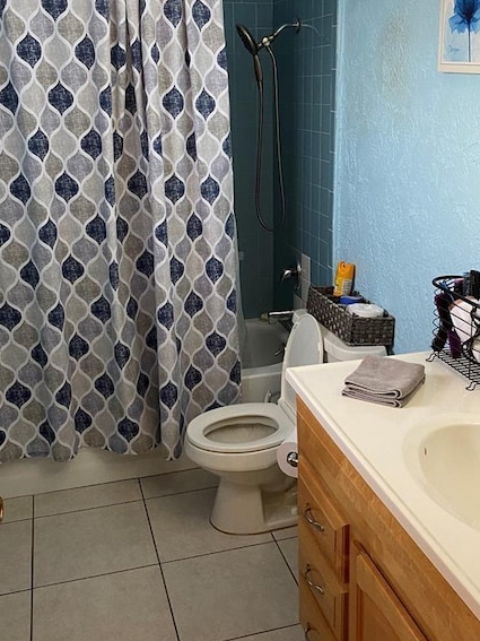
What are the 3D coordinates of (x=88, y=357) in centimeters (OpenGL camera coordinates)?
(-58, -14, -304)

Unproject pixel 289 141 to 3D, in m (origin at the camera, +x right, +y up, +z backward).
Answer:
(0.22, 0.81, -3.48)

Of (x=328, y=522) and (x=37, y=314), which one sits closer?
(x=328, y=522)

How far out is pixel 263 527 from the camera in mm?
2844

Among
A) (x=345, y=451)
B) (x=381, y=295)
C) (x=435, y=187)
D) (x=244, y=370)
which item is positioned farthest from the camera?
(x=244, y=370)

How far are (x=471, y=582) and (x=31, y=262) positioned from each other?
6.98 ft

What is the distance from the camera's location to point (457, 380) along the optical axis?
6.34ft

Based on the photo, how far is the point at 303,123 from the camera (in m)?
3.27

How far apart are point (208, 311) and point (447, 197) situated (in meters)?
1.18

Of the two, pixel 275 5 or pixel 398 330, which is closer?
pixel 398 330

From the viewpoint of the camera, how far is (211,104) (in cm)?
279

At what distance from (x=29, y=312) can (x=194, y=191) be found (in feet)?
2.50

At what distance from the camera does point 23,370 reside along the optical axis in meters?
3.01

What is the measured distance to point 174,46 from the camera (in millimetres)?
2721

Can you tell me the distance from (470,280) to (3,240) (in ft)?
5.57

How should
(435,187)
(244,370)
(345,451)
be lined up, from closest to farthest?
(345,451)
(435,187)
(244,370)

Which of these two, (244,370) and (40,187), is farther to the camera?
(244,370)

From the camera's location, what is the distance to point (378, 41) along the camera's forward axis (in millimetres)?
2473

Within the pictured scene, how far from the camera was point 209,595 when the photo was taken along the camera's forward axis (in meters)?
2.54

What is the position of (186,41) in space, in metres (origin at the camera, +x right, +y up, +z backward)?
(-0.19, 0.99, -2.73)

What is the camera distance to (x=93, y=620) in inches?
96.9

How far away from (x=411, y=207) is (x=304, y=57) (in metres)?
1.12

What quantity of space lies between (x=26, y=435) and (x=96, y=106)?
1.28 m
